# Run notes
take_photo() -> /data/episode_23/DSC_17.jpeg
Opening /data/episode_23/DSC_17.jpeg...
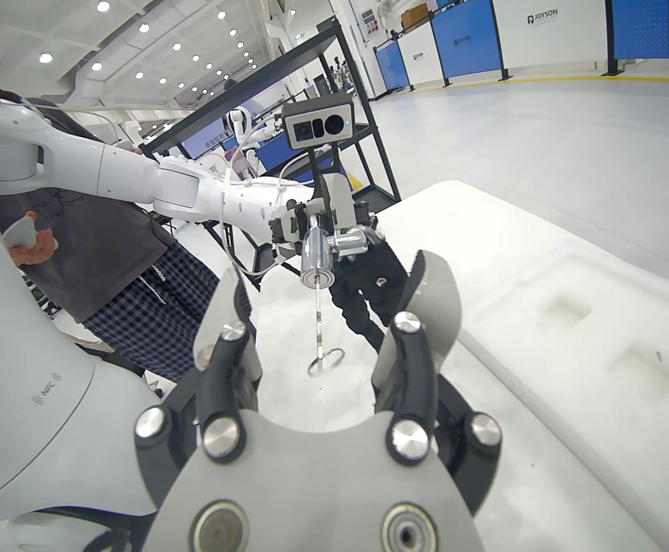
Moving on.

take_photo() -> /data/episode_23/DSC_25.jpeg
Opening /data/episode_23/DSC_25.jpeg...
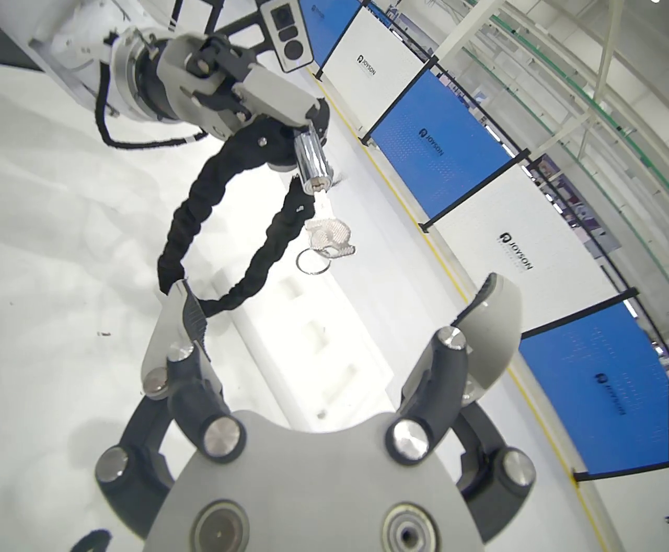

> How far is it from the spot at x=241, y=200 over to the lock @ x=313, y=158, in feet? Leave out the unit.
1.3
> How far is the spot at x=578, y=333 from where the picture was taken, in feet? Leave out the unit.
6.8
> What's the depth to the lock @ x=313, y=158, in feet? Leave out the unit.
0.5
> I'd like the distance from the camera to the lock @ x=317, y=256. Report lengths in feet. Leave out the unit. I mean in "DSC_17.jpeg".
0.4
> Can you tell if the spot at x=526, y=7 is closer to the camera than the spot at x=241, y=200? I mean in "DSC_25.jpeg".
No
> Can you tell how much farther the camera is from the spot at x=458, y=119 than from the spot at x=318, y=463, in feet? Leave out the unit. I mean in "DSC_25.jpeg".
8.7
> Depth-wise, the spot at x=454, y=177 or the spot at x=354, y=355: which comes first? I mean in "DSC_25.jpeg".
spot at x=354, y=355
